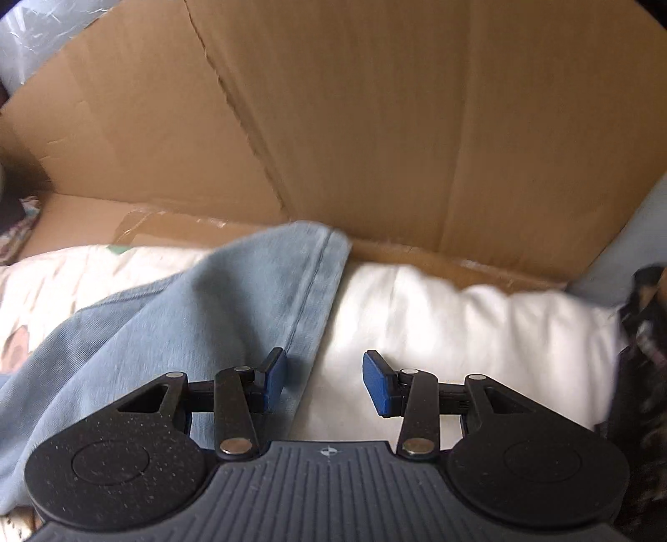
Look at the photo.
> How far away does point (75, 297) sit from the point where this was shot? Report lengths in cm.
24.9 cm
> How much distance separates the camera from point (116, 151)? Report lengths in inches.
8.7 in
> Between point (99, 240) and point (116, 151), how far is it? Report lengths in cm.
12.6 cm
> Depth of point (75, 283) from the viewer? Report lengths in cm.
26.2 cm
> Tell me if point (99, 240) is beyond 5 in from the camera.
Yes
